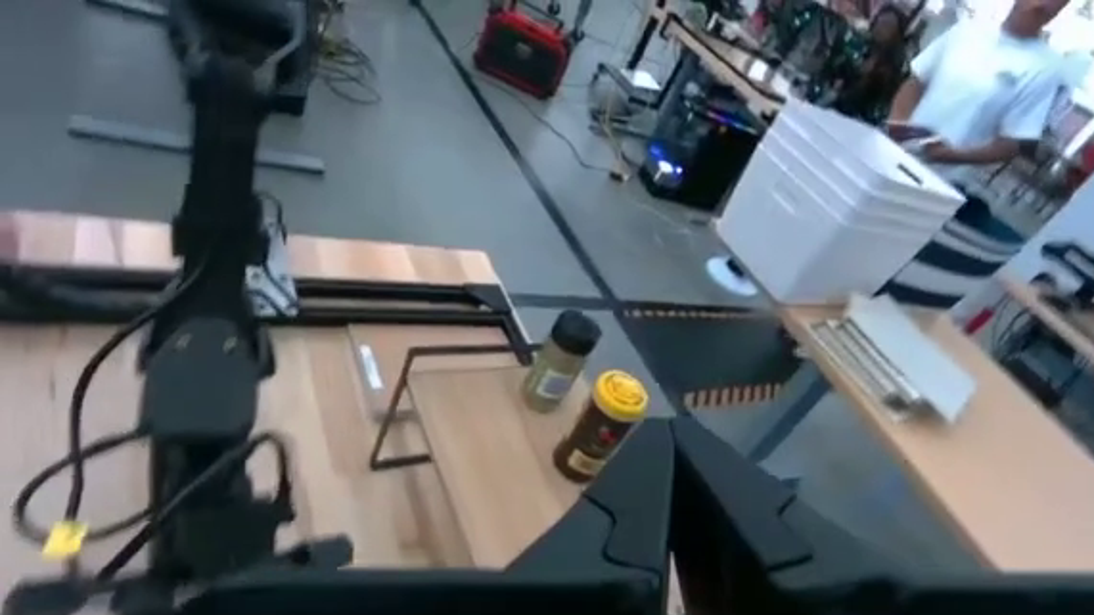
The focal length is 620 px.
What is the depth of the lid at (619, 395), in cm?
54.4
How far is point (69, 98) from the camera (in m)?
2.060
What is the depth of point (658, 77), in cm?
447.4
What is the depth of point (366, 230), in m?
2.306
